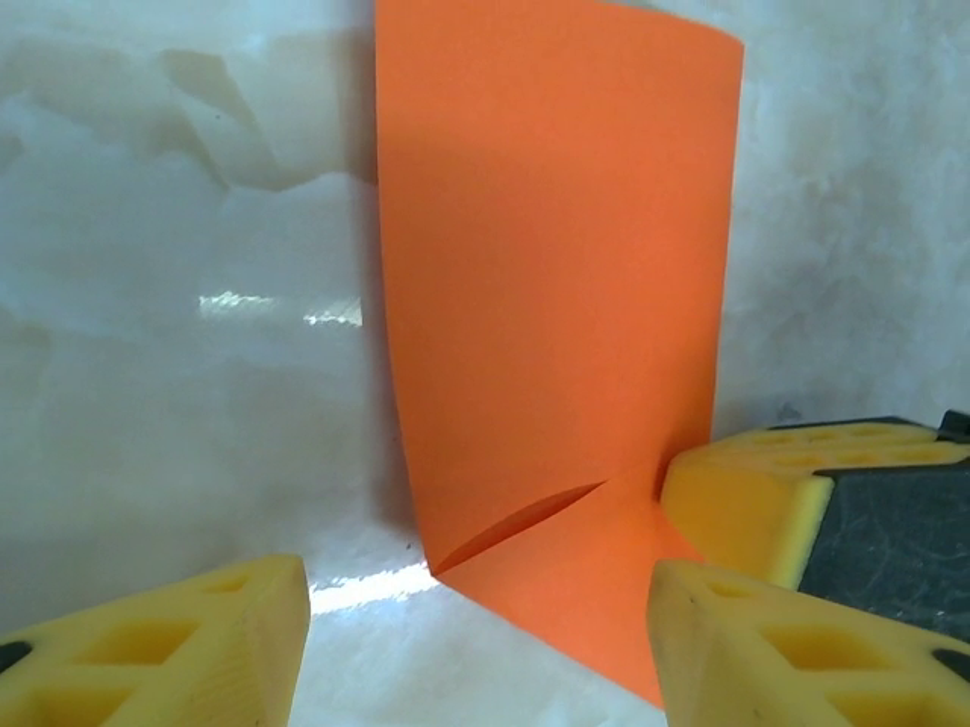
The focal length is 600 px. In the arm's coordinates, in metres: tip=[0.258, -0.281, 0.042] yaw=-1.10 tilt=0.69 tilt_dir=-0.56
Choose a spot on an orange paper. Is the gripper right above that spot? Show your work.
Orange paper: pixel (556, 132)
Going straight down, the gripper lands at: (394, 526)
Offset right in the image ≈ 0.037 m
Offset up in the image ≈ 0.079 m
Image right, in the arm's axes = (cos(yaw), sin(yaw)) = (cos(-1.10), sin(-1.10)) = (0.454, -0.891)
Image up, in the arm's axes = (-sin(yaw), cos(yaw)) = (0.891, 0.454)
Move = offset right × image right + offset up × image up = 0.037 × (0.454, -0.891) + 0.079 × (0.891, 0.454) = (0.087, 0.003) m
Target = tip + move = (0.258, -0.281) + (0.087, 0.003) = (0.345, -0.278) m
Length of the move = √(0.087² + 0.003²) = 0.087 m
Lined up (within 0.02 m)? 0.087 ≥ 0.02, so no
